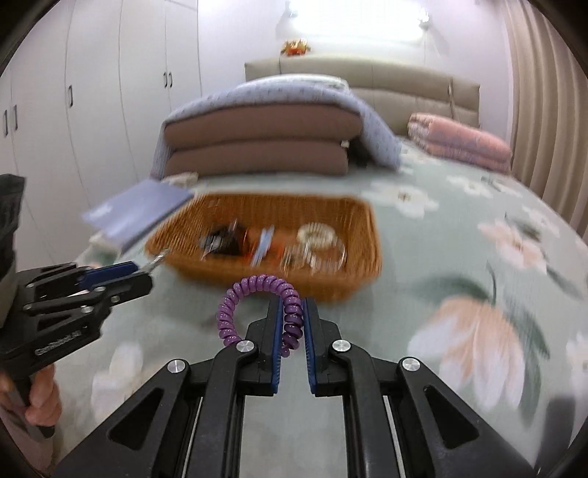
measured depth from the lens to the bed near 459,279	25.6 cm
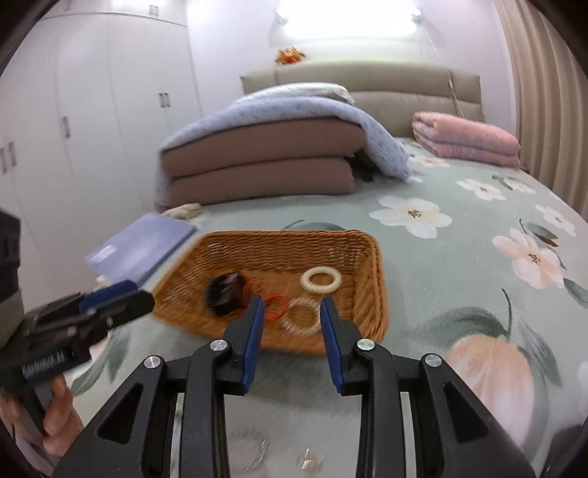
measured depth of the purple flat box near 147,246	44.2 cm
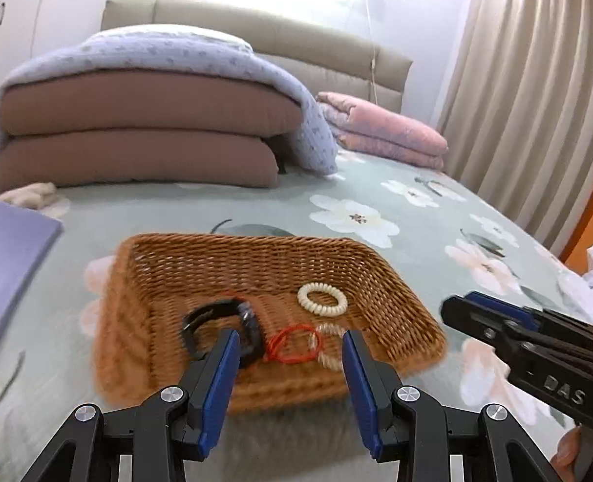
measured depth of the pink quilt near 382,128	120.4 cm
